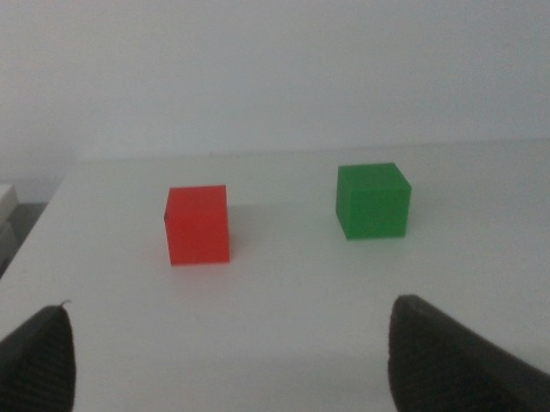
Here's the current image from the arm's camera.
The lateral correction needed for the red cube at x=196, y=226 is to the left.
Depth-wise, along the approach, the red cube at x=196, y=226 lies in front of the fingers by 28.9 cm.
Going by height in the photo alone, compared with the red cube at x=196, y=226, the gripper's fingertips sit lower.
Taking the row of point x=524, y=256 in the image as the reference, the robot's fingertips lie below it.
